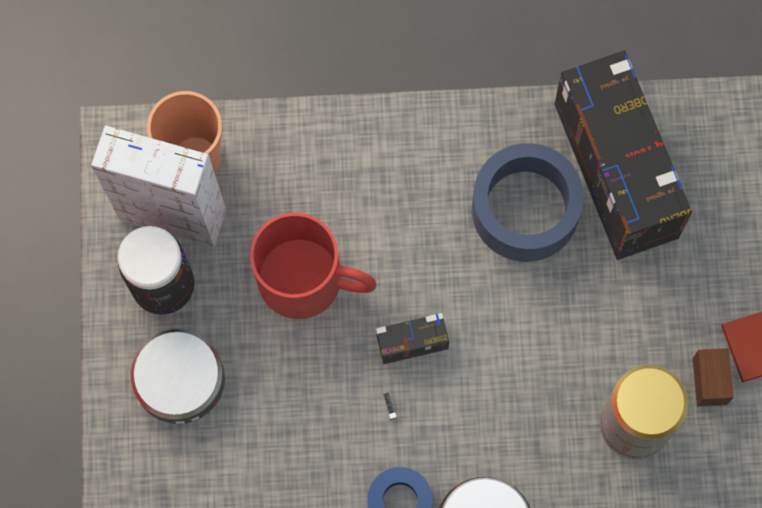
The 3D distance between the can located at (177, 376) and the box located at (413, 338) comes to 0.2 metres.
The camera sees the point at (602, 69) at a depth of 1.8 metres.
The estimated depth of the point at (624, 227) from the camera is 1.8 metres.
